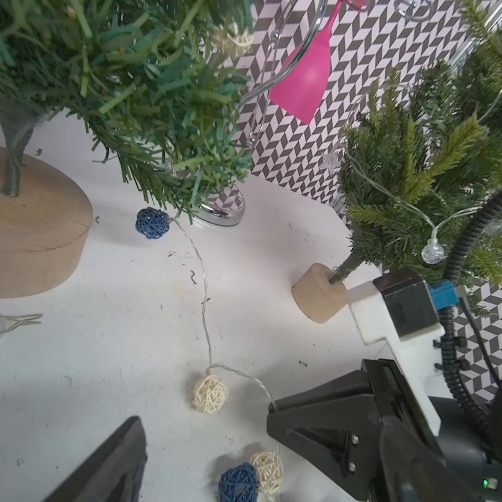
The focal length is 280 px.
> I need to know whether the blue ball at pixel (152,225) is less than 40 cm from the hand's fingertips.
yes
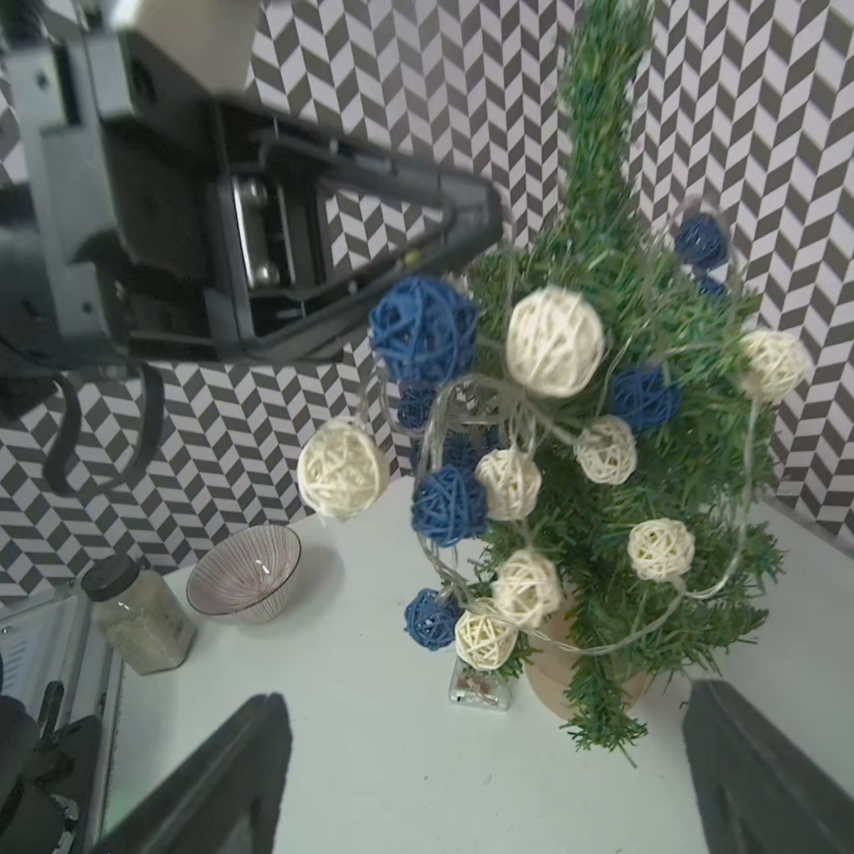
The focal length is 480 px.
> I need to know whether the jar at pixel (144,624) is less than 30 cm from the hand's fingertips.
no
